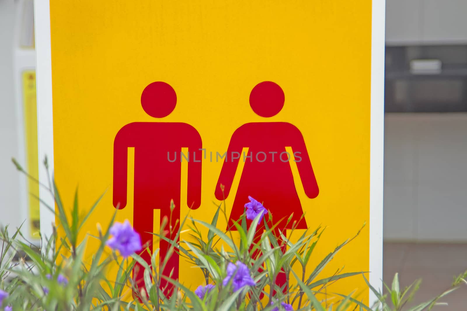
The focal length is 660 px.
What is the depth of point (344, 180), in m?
1.256
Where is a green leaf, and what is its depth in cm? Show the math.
Location: (74, 219)
Edges: (73, 247), (76, 186)
Size in pixels = √((76 - 73)² + (247 - 186)²) = 61 px
Real size ≈ 8.0 cm
Distance from the camera = focal length · real size / size in pixels = 660 · 8.0 / 61 = 86.6 cm
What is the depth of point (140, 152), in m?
1.275
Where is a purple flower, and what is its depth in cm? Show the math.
Location: (124, 238)
Edges: (113, 223), (134, 251)
Size in pixels = √((134 - 113)² + (251 - 223)²) = 35 px
Real size ≈ 4.5 cm
Distance from the camera = focal length · real size / size in pixels = 660 · 4.5 / 35 = 84.9 cm
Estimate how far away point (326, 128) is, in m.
1.252
